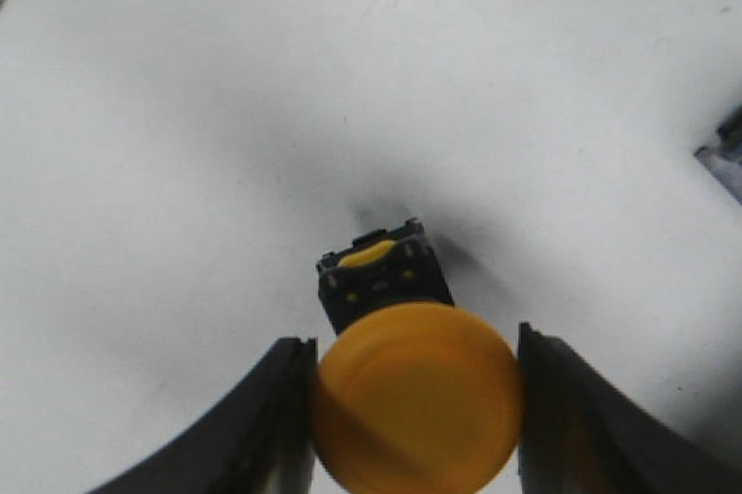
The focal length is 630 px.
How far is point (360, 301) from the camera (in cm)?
15.7
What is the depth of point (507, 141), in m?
0.192
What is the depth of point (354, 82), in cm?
18.4
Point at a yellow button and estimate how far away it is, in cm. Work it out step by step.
Location: (418, 396)
Edge pixels: (312, 406), (522, 406)
Size in the image = 522 - 312 = 210 px
Actual size ~ 3.9 cm
Distance = focal length * actual size / size in the image = 630 * 3.9 / 210 = 11.7 cm
